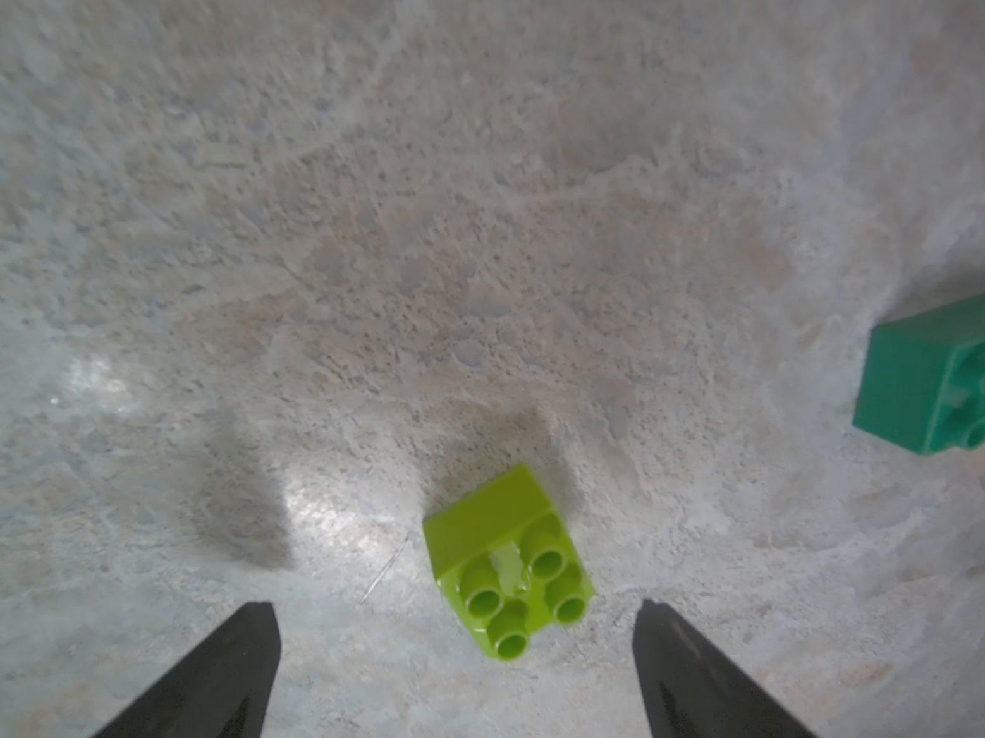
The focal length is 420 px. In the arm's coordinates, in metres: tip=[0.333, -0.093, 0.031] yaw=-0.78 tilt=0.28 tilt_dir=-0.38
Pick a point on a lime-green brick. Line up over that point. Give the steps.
Lime-green brick: at (511, 578)
Spot straight below the gripper: (440, 553)
Gap right in the image ~ 0.012 m
Gap up in the image ~ 0.006 m, after correcting for the viewing angle (in raw pixels, the point is below the landing spot)
Image right, in the arm's axes = (cos(yaw), sin(yaw)) = (cos(-0.78), sin(-0.78)) = (0.711, -0.703)
Image up, in the arm's axes = (-sin(yaw), cos(yaw)) = (0.703, 0.711)
Move = gap right * image right + gap up * image up = 0.012 * (0.711, -0.703) + 0.006 * (0.703, 0.711) = (0.013, -0.004) m
Target = tip + move = (0.333, -0.093) + (0.013, -0.004) = (0.346, -0.097) m
Distance to move = sqrt(0.013**2 + (-0.004)**2) = 0.014 m
Lined up before moving (within 0.02 m)? 0.014 < 0.02, so yes
